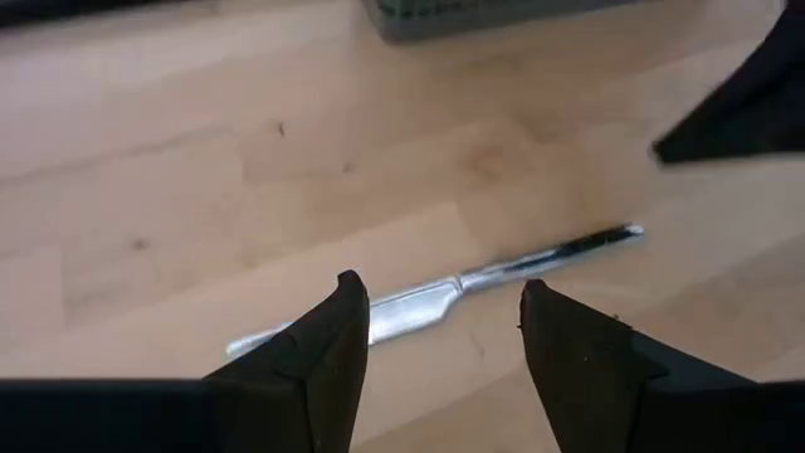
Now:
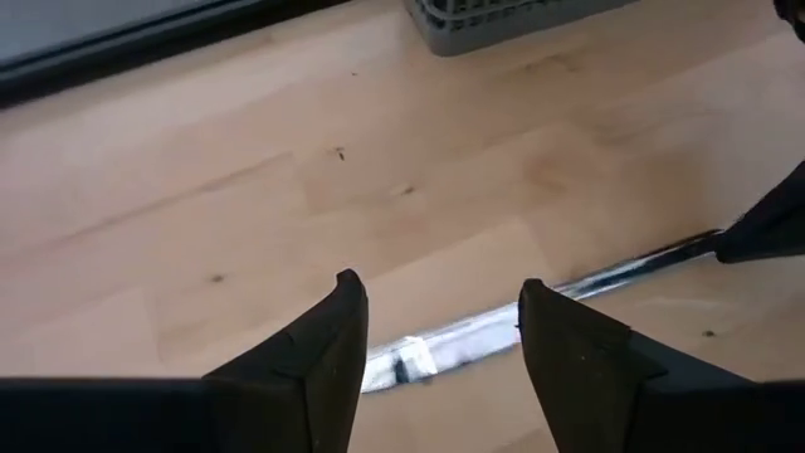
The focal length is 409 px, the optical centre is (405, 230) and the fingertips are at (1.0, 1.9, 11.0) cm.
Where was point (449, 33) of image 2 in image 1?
[400, 22]
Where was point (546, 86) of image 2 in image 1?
[490, 82]
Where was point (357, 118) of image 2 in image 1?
[301, 97]
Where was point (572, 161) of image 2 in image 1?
[507, 154]
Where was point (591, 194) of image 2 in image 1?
[521, 185]
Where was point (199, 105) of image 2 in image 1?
[132, 68]
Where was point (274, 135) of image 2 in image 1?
[213, 105]
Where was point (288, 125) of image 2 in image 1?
[228, 97]
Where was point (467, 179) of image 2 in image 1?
[405, 163]
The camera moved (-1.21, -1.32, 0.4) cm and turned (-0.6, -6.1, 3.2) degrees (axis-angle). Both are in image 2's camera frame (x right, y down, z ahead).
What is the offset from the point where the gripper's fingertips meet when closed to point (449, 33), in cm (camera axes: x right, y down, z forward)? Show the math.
Same point in image 1: (400, 22)
Lens distortion: small
With the camera's turn undone = (400, 22) rotated by (0.6, 6.1, -3.2) degrees = (432, 15)
Shift in y = 15 − 33 = -18 px
Pixels from centre = 15 − 230 = -215 px
Depth = (focal length × move down − pixels from centre × move ahead) ÷ shift = (409 × (-1.32) − (-215) × 0.4) ÷ (-18) = (-539.88 − (-86)) ÷ (-18) = -453.88 ÷ (-18) = 25.2 cm
Right of the camera = (x − centre x) × depth ÷ focal length = (449 − 405) × 25.2 ÷ 409 = 2.7 cm
Down from the camera = (y − centre y) × depth ÷ focal length = (33 − 230) × 25.2 ÷ 409 = -12.1 cm
From the fingertips = (right, down, depth) − fingertips = (2.7, -12.1, 25.2) − (1.0, 1.9, 11.0) = (1.7, -14.0, 14.2) cm
Between the fingers? no
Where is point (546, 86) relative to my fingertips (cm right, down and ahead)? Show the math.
Same point in image 1: (490, 82)
Lens distortion: small
With the camera's turn undone = (490, 82) rotated by (0.6, 6.1, -3.2) degrees = (528, 67)
Shift in y = 67 − 86 = -19 px
Pixels from centre = 67 − 230 = -163 px
Depth = (focal length × move down − pixels from centre × move ahead) ÷ shift = (409 × (-1.32) − (-163) × 0.4) ÷ (-19) = (-539.88 − (-65.2)) ÷ (-19) = -474.68 ÷ (-19) = 25.0 cm
Right of the camera = (x − centre x) × depth ÷ focal length = (546 − 405) × 25.0 ÷ 409 = 8.6 cm
Down from the camera = (y − centre y) × depth ÷ focal length = (86 − 230) × 25.0 ÷ 409 = -8.8 cm
From the fingertips = (right, down, depth) − fingertips = (8.6, -8.8, 25.0) − (1.0, 1.9, 11.0) = (7.6, -10.7, 14.0) cm
Between the fingers? no
